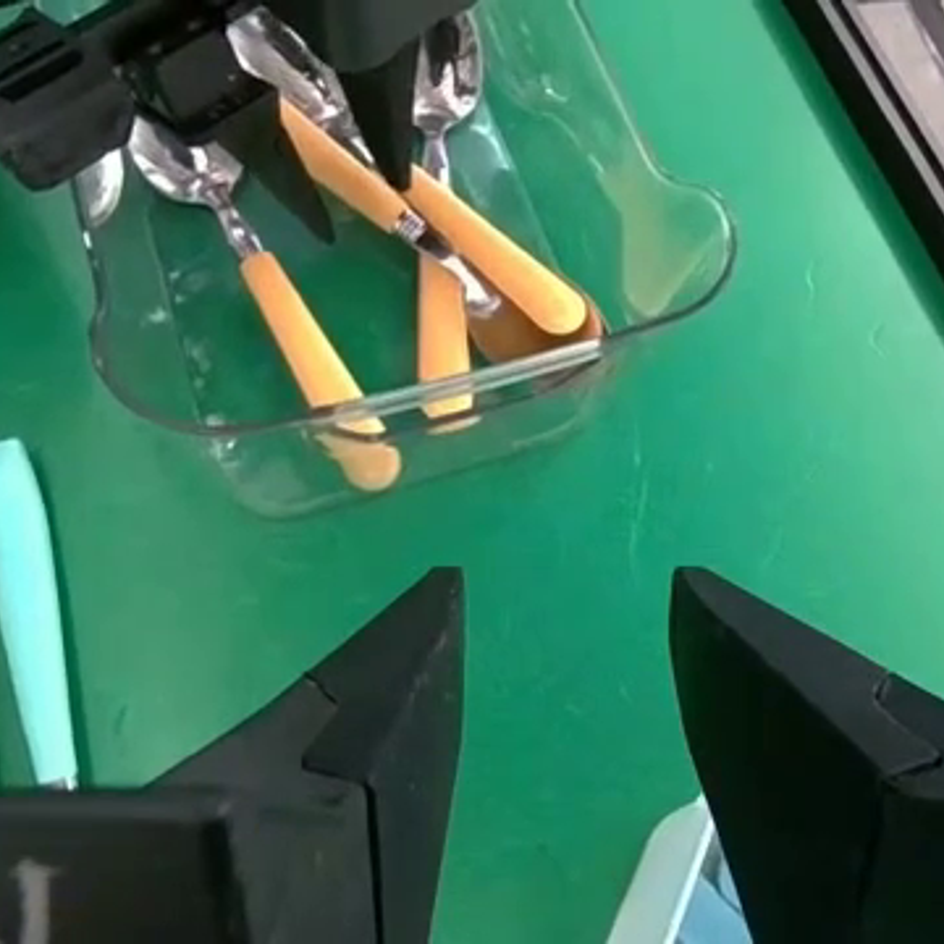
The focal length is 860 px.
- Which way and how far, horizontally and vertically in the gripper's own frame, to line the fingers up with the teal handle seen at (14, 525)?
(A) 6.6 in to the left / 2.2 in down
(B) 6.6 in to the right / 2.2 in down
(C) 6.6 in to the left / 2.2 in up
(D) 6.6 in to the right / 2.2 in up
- (A)
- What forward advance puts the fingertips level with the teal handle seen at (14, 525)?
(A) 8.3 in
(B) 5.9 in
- (B)
